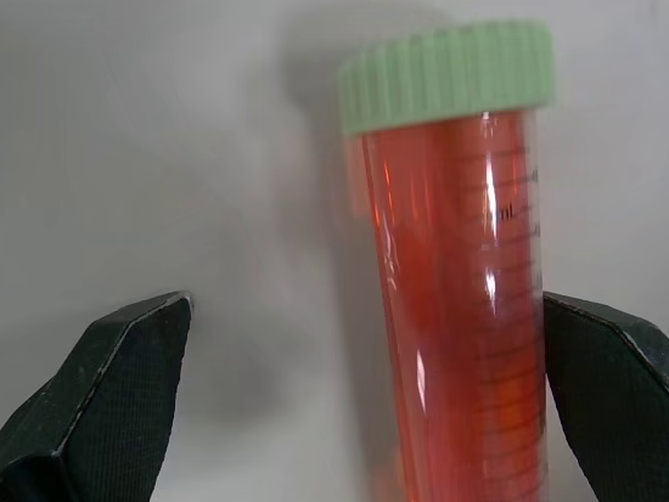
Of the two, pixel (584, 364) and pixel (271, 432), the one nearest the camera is pixel (584, 364).
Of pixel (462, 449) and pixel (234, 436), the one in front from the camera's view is pixel (462, 449).
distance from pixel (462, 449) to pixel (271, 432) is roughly 4 cm
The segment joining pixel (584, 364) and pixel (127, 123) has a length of 9 cm.
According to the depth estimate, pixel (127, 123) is 9 cm from the camera.
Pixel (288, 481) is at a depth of 11 cm.
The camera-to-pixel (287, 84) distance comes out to 9 cm.
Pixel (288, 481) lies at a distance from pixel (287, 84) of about 9 cm.
